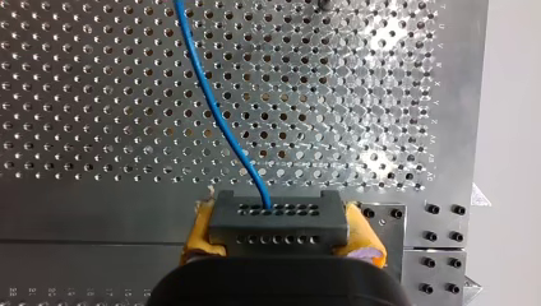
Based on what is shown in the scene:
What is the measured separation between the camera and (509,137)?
0.43 metres

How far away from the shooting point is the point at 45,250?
40.5 centimetres

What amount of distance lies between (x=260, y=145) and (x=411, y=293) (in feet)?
0.78

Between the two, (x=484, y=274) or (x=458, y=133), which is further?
(x=484, y=274)

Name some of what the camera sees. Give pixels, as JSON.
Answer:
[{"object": "thin blue cable", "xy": [218, 115]}]

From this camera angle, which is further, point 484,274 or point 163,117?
point 484,274

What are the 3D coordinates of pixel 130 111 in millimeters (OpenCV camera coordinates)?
(-146, -54, 399)

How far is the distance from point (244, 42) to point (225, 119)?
0.08 metres

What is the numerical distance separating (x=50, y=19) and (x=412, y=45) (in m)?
0.37

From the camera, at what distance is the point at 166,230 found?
1.347 feet

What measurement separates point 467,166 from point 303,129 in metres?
0.19

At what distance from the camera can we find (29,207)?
400mm

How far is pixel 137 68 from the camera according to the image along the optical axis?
1.286 feet

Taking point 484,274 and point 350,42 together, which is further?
point 484,274

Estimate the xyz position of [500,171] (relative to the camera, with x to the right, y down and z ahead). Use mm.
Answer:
(256, 9, 432)

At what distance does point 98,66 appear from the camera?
0.39 m

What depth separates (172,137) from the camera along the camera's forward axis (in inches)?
15.78

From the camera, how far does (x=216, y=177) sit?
1.339 ft
